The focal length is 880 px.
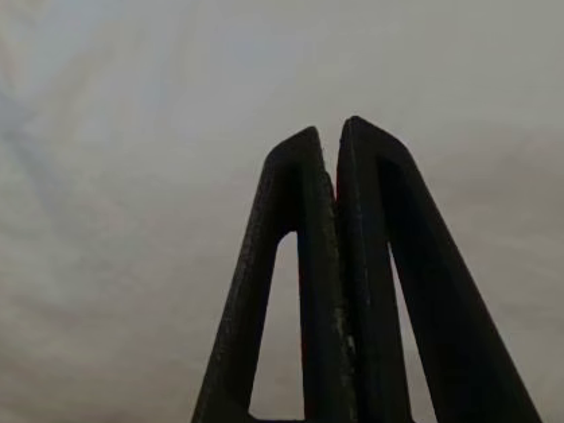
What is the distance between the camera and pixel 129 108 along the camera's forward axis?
1.234 feet

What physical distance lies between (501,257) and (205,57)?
0.499ft

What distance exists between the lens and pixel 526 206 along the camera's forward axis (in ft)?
1.16

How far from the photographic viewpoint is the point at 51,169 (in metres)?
0.37

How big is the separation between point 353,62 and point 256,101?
0.148 feet

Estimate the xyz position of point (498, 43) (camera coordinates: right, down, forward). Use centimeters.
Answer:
(9.3, -7.2, 37.7)

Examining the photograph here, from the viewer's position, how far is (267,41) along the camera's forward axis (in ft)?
1.27

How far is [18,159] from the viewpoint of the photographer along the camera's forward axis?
0.38m

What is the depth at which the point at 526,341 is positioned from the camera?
355 millimetres

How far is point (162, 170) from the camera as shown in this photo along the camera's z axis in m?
0.36

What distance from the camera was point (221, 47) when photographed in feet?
1.27

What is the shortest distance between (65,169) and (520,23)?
0.675 ft

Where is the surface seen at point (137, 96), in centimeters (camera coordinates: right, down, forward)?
(-6.2, -5.0, 37.9)

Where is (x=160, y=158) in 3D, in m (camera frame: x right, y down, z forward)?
(-0.050, -0.022, 0.365)

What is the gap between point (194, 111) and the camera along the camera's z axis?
372mm
